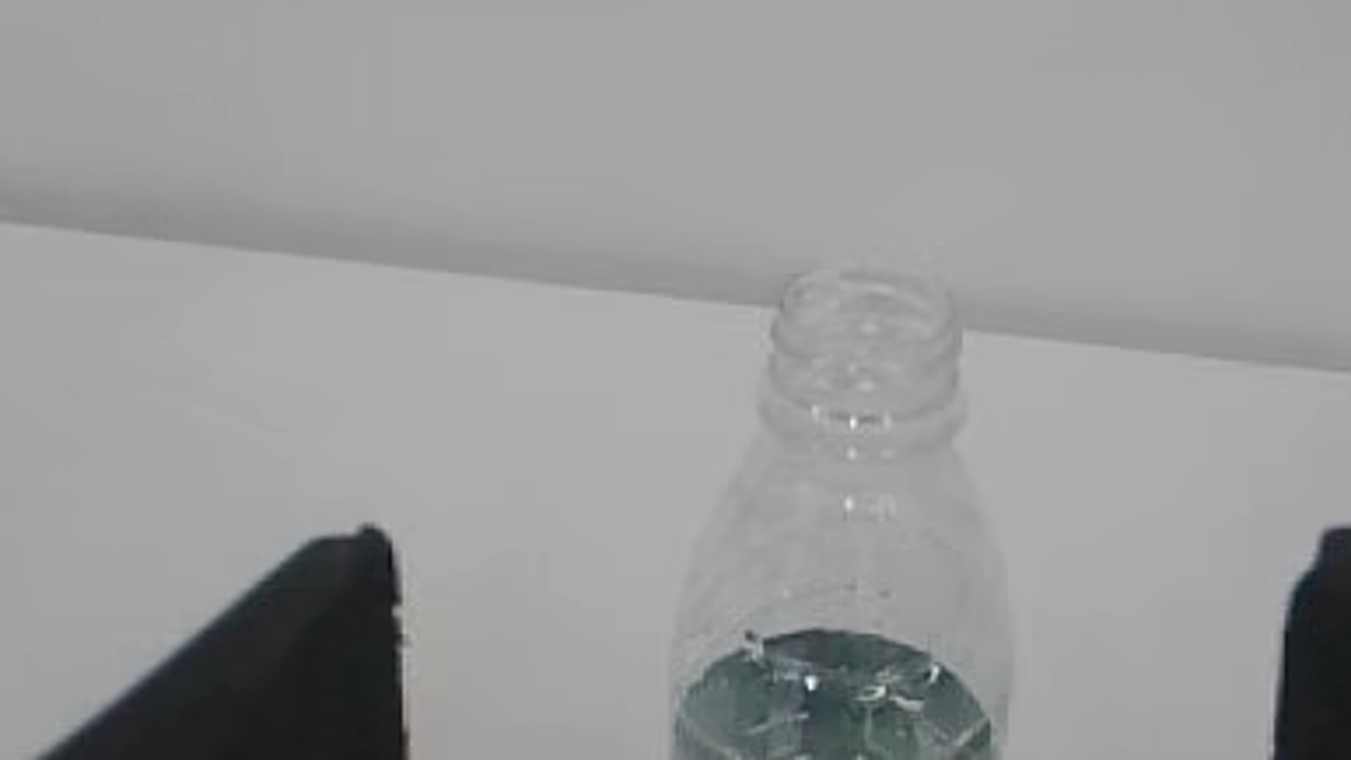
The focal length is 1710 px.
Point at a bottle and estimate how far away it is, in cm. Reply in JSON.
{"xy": [845, 621], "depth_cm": 27.1}
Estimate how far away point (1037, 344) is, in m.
0.585
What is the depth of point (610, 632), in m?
0.450
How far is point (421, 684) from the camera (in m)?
0.430
